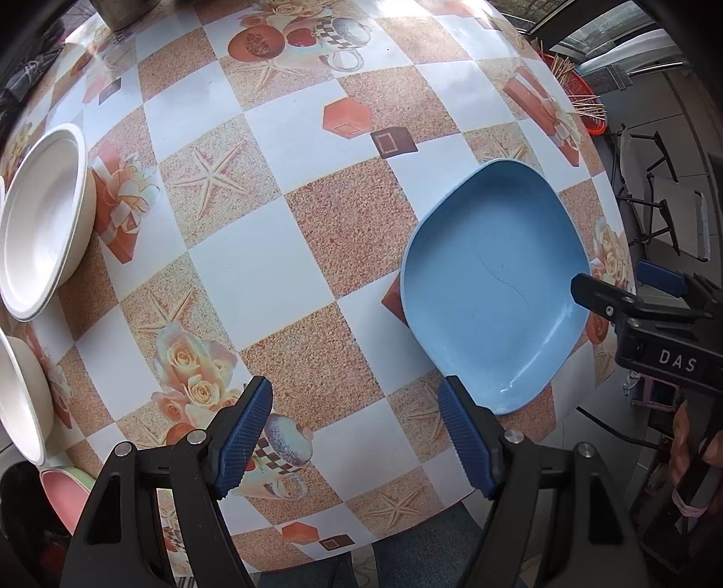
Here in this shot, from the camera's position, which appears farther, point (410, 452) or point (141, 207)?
point (410, 452)

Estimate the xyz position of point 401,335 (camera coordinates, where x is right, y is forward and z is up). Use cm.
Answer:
(2.6, 15.6, -1.6)

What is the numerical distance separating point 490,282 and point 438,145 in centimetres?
9.2

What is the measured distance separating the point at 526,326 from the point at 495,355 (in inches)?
1.30

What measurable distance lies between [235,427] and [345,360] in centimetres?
8.4

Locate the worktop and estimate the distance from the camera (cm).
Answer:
[253,272], 14.0 cm

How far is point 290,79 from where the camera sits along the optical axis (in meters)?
0.13

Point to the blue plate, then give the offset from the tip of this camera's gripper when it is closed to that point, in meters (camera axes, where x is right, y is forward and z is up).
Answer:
(493, 290), offset (0.088, 0.031, 0.046)

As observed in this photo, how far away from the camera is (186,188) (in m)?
0.13

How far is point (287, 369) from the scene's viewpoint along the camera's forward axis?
14.9 cm

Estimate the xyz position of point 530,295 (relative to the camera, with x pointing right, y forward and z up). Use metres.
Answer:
(0.122, 0.167, 0.009)

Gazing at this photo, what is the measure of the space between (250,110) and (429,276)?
0.15 m

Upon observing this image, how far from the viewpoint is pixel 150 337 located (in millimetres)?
133

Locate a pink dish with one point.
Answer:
[63, 498]

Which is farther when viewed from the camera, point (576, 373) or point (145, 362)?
point (576, 373)

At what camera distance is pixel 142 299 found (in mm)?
130

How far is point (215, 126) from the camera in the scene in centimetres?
12.5

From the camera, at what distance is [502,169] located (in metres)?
0.14

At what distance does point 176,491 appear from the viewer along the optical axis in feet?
0.15

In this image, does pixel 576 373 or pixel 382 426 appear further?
pixel 576 373
